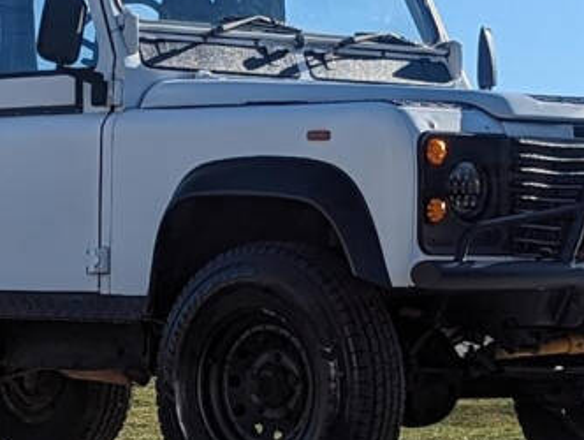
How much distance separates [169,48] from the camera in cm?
985

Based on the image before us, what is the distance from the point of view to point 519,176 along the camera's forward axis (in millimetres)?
8727

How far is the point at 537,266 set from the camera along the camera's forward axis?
28.1 ft

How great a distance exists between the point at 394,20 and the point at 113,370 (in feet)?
7.00

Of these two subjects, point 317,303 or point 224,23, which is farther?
point 224,23

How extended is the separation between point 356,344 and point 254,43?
2.06 metres

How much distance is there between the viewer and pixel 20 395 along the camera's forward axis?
1201 centimetres

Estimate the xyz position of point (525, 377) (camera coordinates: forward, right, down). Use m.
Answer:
(9.57, 0.91, 0.62)

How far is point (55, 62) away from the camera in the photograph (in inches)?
382

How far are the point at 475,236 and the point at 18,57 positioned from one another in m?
2.47

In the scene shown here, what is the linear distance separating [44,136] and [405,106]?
187 cm

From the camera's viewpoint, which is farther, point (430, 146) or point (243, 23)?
point (243, 23)

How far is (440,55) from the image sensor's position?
35.7 ft

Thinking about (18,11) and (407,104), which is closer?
(407,104)

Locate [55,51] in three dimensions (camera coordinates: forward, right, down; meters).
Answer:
(9.56, -0.94, -0.67)

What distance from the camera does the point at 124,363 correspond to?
32.9ft

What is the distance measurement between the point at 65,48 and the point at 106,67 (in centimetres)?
20

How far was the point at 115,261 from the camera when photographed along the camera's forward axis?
31.3ft

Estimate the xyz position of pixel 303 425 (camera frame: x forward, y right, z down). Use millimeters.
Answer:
(8743, 41, 738)

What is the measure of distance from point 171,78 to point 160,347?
3.69ft

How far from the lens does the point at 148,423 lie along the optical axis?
52.7ft
